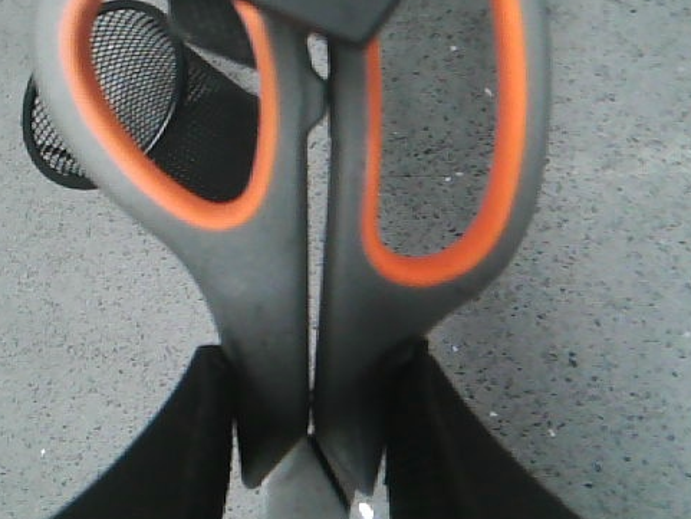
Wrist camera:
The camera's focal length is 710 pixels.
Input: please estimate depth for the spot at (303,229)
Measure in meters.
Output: Its depth is about 0.102 m.
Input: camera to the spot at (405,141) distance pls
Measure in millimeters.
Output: Close to 345 mm.
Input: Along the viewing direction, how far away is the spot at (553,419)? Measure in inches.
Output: Estimated at 11.8 in.
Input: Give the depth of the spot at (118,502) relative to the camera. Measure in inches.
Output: The camera is 2.9 in from the spot at (118,502).
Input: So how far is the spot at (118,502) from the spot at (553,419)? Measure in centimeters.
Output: The distance is about 25.3 cm.
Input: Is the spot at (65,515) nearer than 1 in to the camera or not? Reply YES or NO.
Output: NO
